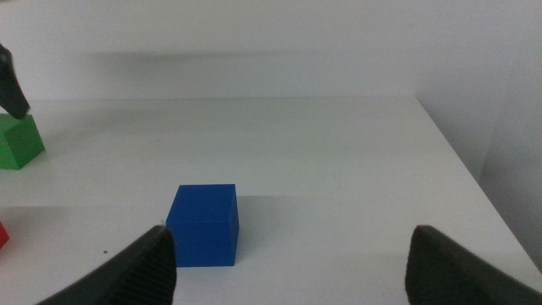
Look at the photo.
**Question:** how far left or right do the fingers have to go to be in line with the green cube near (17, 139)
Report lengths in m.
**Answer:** 0.304 m left

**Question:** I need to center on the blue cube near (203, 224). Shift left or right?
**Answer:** left

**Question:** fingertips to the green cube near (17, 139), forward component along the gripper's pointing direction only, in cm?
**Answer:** around 32.4 cm

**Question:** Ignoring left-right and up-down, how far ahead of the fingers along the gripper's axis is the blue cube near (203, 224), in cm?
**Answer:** around 15.1 cm

